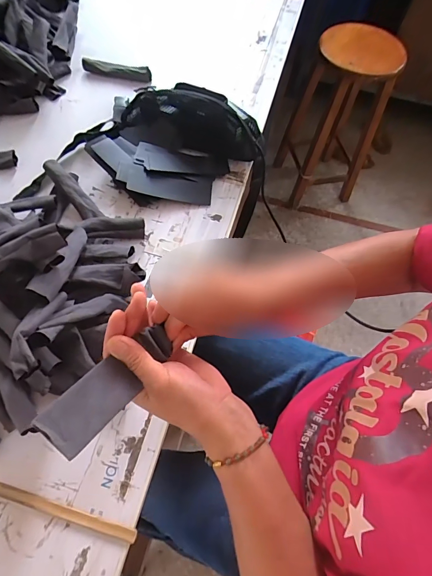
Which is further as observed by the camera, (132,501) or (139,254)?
(139,254)

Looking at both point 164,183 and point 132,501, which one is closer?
point 132,501

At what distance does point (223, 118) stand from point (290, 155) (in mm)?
1039

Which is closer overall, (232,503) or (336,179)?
(232,503)

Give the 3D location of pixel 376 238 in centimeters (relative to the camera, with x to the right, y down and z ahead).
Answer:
(19.7, -6.1, 43.4)

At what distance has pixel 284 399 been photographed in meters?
0.561

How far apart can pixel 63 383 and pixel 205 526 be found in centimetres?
33.5

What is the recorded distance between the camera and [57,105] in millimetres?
751

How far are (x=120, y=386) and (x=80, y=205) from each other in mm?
407

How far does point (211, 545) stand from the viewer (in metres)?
0.561

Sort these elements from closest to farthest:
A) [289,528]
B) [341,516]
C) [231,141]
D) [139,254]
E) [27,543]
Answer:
[341,516] → [289,528] → [27,543] → [139,254] → [231,141]

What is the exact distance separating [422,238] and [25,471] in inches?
21.87

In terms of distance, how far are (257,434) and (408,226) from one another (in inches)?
65.18

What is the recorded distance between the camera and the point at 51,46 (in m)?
0.787

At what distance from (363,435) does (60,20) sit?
3.483 feet

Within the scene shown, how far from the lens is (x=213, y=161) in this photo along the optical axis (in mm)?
682

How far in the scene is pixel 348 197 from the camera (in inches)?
63.54

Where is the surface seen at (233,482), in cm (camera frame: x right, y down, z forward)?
(1.6, 16.9, 30.7)

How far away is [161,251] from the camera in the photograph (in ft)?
1.952

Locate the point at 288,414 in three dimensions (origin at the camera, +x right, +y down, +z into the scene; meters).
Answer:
(0.101, 0.177, 0.495)

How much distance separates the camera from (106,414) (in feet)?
0.960

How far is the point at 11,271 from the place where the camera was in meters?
0.482

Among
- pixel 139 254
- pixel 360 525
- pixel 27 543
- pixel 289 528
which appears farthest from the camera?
pixel 139 254
